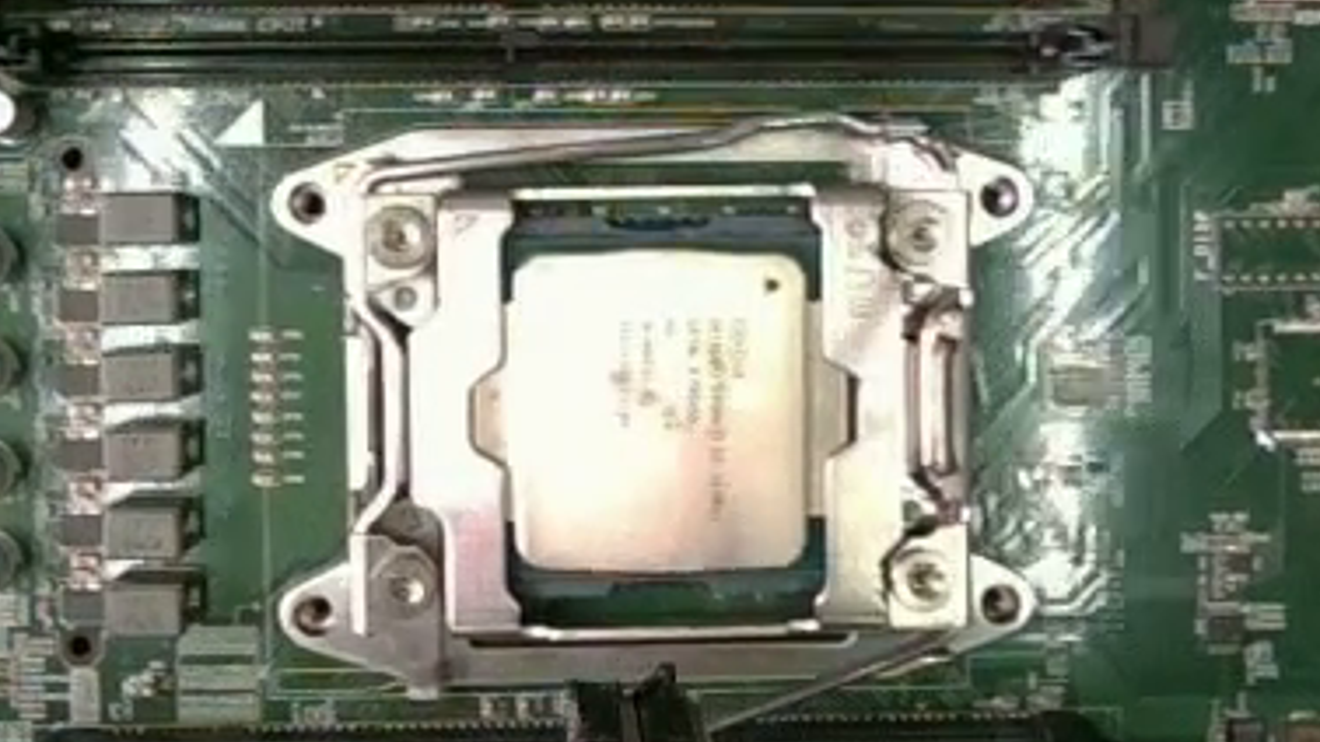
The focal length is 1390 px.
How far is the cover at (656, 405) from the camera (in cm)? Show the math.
True size ~ 8.2 cm
Endpoints: (349, 415), (965, 396)
Size in the image = sqrt((965 - 349)**2 + (415 - 396)**2) = 616 px
Depth = focal length * true size / size in the image = 1390 * 8.2 / 616 = 18.5 cm
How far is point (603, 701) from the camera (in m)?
0.15
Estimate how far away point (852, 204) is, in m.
0.18
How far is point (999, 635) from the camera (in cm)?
19.0
